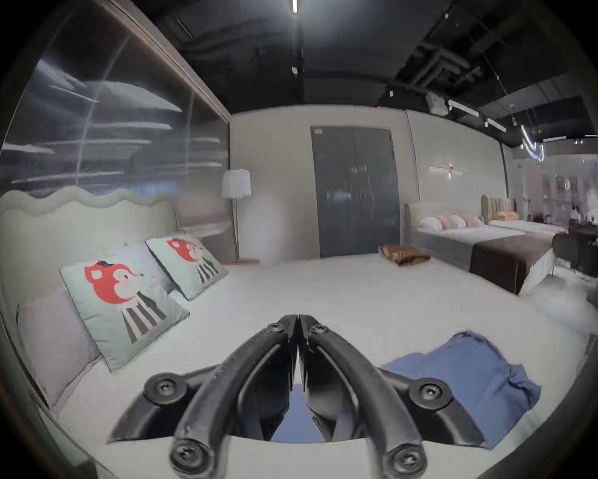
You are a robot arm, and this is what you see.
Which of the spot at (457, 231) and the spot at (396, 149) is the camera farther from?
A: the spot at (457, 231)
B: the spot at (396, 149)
B
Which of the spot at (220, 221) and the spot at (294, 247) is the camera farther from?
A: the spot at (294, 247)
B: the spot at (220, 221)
A
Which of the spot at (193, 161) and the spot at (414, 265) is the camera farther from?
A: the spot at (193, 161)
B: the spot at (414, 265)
A
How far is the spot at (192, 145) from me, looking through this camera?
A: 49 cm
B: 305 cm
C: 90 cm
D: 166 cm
D
